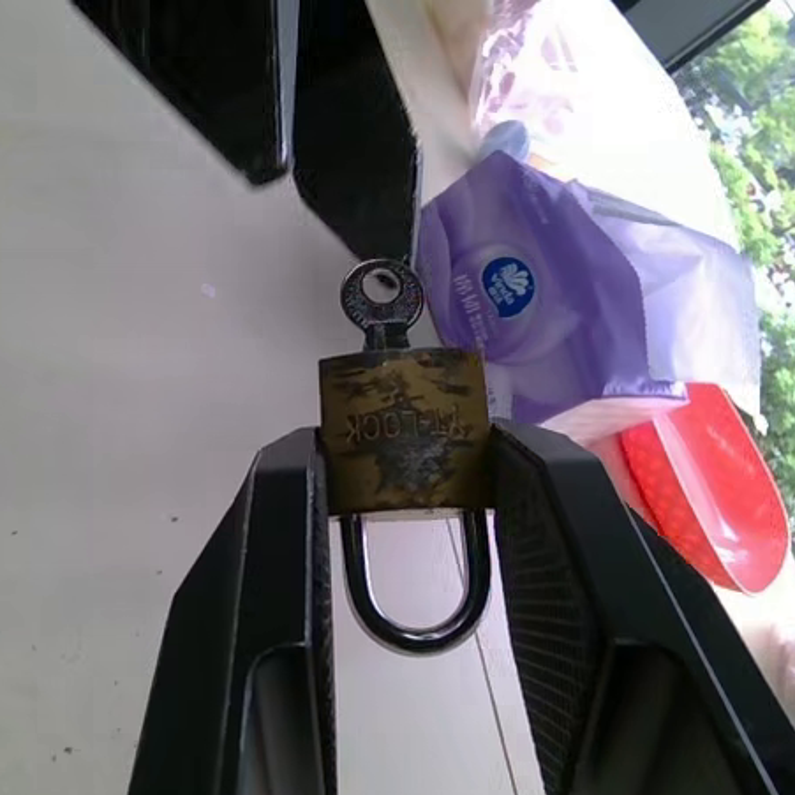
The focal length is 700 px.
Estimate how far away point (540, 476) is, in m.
0.076
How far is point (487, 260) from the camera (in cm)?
29.1
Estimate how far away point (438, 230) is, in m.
0.306
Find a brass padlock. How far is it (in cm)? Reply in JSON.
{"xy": [402, 432], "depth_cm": 9.6}
